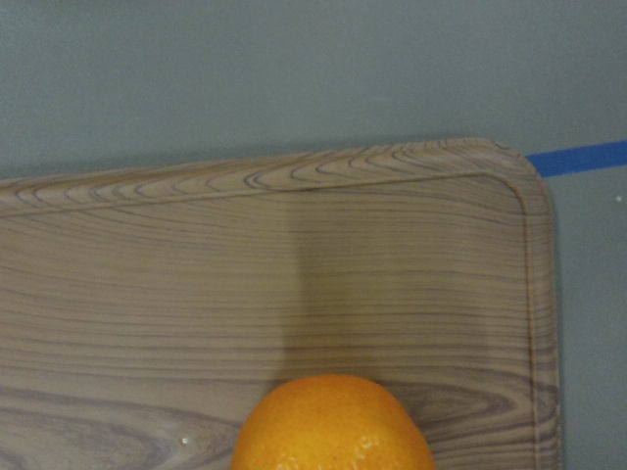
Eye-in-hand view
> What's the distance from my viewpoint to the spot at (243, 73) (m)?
0.18 metres
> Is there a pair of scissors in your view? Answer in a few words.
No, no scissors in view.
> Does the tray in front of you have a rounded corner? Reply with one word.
Yes
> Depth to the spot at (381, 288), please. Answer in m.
0.17 metres
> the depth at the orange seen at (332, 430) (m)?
0.14 metres
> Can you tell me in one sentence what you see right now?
I see an orange fruit resting on a wood-grain tray, which sits on a grey surface with a strip of blue tape beside it.
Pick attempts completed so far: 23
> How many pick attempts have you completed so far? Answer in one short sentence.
I have completed 23 pick attempts so far.
